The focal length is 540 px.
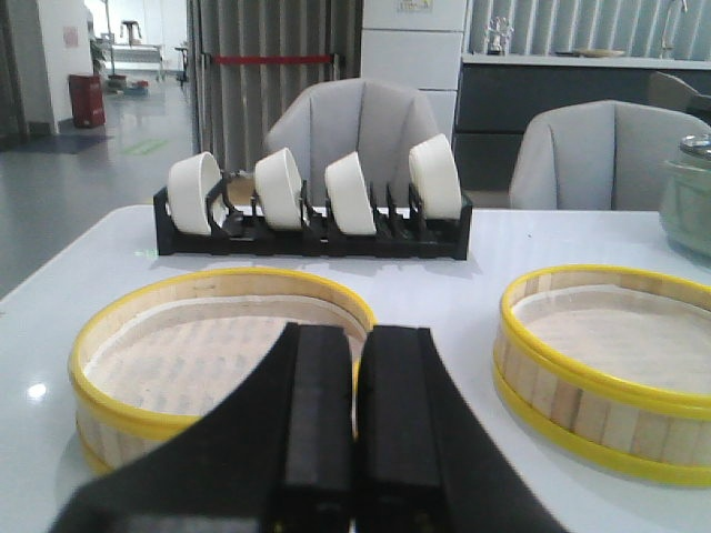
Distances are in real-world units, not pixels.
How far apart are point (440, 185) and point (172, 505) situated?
0.658 m

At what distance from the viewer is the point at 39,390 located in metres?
0.440

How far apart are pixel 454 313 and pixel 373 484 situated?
0.518 metres

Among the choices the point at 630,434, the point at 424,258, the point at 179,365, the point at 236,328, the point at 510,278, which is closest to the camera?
the point at 630,434

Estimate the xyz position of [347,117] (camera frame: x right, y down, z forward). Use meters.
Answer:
(-0.027, -0.357, 1.558)

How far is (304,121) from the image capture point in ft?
5.002

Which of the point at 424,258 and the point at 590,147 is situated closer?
the point at 424,258

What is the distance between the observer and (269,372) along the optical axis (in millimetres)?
95

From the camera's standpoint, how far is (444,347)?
0.516 m

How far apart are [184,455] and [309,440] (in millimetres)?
18

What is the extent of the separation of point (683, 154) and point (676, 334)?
0.371m

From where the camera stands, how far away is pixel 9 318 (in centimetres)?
54.5

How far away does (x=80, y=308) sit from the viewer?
1.867 feet

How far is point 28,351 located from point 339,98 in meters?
1.201

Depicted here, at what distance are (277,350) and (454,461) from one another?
0.041 m

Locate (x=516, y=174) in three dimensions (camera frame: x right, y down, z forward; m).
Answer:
(0.303, -0.127, 1.037)

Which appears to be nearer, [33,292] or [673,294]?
[673,294]

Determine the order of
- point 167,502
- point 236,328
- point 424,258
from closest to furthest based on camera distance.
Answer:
1. point 167,502
2. point 236,328
3. point 424,258

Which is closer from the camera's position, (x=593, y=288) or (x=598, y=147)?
(x=593, y=288)

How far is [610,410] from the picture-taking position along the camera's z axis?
1.183 ft

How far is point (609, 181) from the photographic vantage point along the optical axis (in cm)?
110.5

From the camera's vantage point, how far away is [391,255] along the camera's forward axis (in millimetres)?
717

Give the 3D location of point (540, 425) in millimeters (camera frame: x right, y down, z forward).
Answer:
(134, 134, 399)
